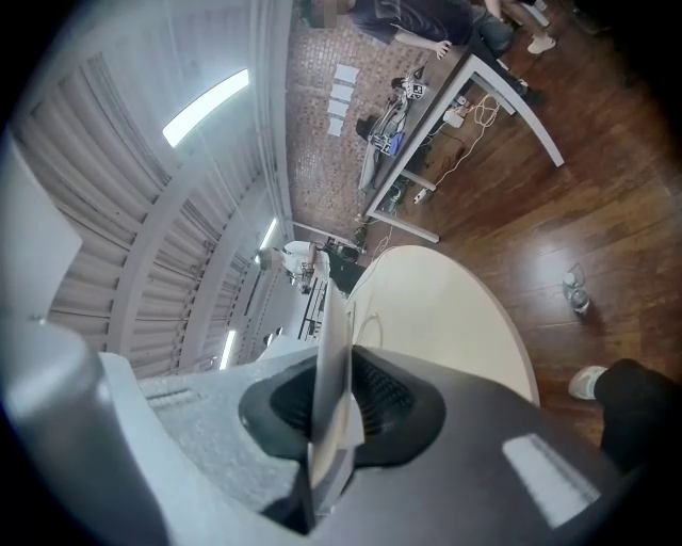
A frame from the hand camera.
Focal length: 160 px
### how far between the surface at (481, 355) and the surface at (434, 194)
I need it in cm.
186.1

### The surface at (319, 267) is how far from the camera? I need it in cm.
177.8

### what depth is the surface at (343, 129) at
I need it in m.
2.129

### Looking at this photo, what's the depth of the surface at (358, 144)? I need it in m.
2.334

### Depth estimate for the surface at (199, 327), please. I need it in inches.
86.2

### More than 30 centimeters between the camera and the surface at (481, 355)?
No.

